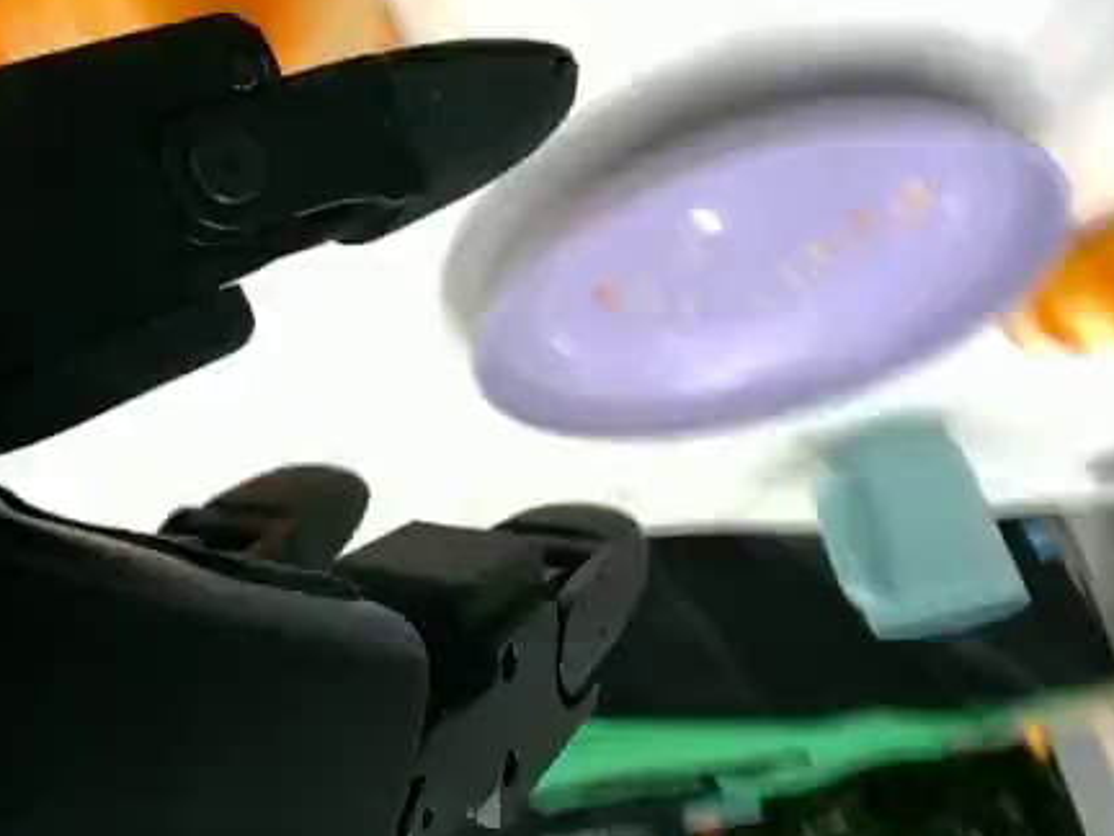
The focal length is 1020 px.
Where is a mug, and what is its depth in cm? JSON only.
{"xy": [908, 527], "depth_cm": 51.1}
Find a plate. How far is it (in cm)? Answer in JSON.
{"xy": [767, 267], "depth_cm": 34.9}
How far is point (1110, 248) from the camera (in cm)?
36.6
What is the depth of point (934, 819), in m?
4.02
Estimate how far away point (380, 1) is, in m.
0.23
